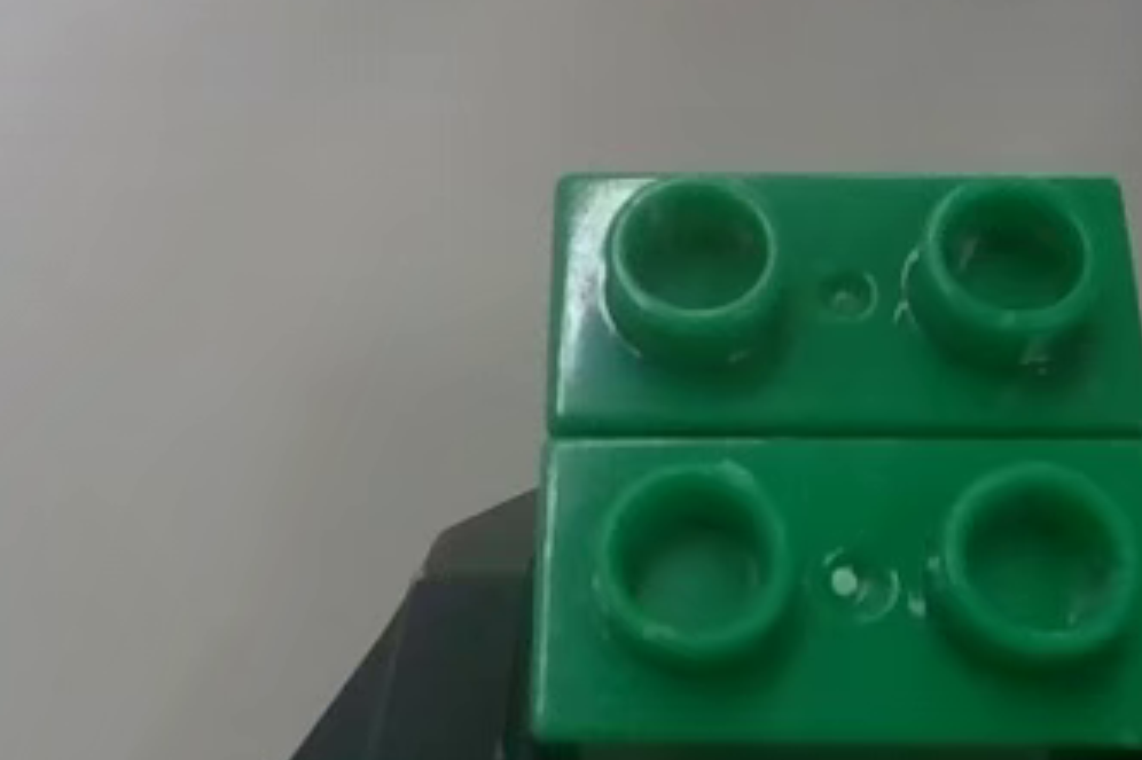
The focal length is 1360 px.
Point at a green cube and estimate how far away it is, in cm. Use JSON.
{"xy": [806, 300], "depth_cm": 7.8}
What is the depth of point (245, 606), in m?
0.104
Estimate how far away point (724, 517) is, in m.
0.071
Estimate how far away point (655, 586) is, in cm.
7.1
